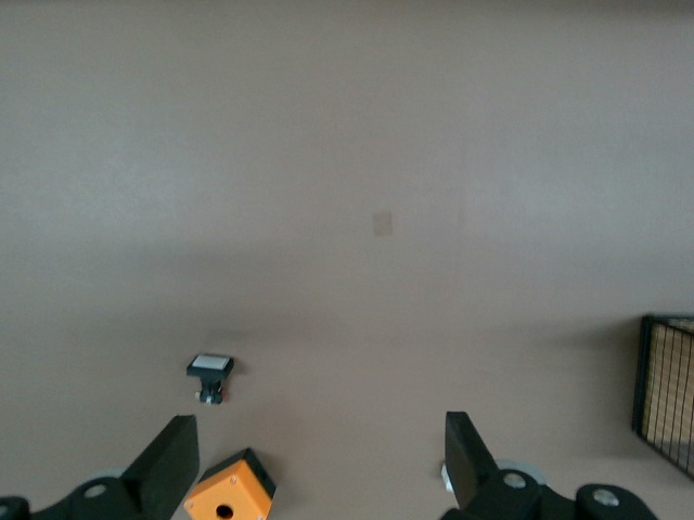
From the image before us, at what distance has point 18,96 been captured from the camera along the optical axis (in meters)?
0.51

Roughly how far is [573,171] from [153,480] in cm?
53.0

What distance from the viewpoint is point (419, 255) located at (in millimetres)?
520

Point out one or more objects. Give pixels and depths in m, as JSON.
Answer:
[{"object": "box", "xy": [229, 502], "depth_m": 0.500}, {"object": "black button", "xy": [211, 372], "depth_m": 0.516}]

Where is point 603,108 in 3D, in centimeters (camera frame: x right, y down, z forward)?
(29.8, -18.4, 49.0)

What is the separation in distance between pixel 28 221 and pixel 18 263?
58mm

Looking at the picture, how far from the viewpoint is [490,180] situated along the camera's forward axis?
1.659ft

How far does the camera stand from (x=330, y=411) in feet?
1.80

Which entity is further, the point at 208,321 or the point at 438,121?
the point at 208,321

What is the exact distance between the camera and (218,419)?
21.93 inches

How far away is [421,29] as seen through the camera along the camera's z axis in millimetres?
487

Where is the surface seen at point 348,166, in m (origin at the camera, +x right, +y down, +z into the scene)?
(-0.002, -0.120, 0.510)

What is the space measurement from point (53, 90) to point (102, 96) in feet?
0.20

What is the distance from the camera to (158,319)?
1.781 feet

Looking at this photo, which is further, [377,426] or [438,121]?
[377,426]

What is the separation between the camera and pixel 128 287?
0.54 meters

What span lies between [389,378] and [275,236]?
232 millimetres
